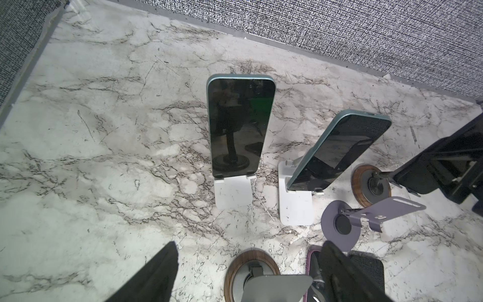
How should the gripper move sideways to get away from the white stand at pixel (x=234, y=195): to the left or to the right?
=> Right.
When the white stand at pixel (x=234, y=195) is moved to the bare phone stand at pixel (x=341, y=224), does it go right or left in the photo?
=> Right.
